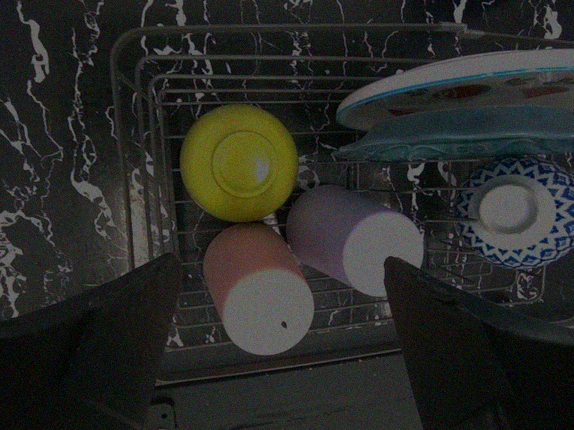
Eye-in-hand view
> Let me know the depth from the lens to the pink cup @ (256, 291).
about 22.1 cm
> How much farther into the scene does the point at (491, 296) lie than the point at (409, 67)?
about 6.5 cm
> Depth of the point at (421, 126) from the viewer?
about 22.3 cm
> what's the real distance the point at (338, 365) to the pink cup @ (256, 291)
about 24.5 cm
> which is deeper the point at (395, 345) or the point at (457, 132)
the point at (395, 345)
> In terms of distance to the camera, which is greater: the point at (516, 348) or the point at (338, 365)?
the point at (338, 365)
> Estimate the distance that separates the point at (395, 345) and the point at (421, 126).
about 30.4 cm
